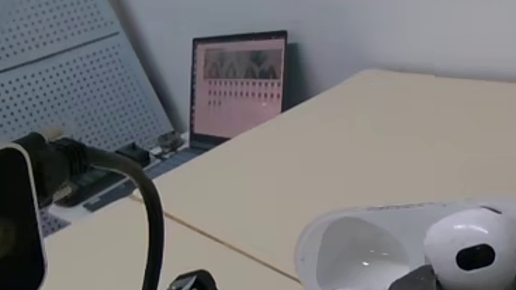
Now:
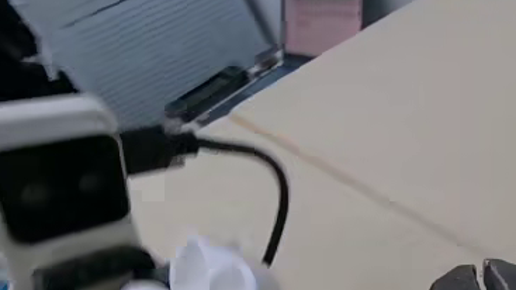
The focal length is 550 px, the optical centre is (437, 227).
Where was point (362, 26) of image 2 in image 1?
[282, 109]
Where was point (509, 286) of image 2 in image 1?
on the gripper
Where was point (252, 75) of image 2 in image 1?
[154, 156]
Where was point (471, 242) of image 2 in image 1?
out of view
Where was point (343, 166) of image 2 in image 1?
[273, 257]
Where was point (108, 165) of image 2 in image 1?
moved
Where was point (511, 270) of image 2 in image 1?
on the gripper
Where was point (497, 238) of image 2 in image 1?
out of view
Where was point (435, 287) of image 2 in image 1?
on the gripper
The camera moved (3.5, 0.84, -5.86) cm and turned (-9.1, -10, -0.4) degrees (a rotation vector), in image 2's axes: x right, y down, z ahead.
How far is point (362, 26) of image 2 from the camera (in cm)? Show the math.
In image 1: (282, 109)
Lens distortion: small
Without the rotation = (282, 109) rotated by (9.1, 10, 0.4) degrees = (378, 18)
Parallax in x = 378 - 362 = 16 px
Pixels from centre = 378 - 437 = -59 px
Depth = (focal length · move right - pixels from centre · move ahead) / parallax = (550 · 3.5 - (-59) · (-5.86)) / 16 = (1925 - 345.74) / 16 = 1579.26 / 16 = 98.7 cm
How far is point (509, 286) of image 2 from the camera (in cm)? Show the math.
In image 1: it moves with the camera, so can't triangulate
Depth by eye ≈ 8.2 cm
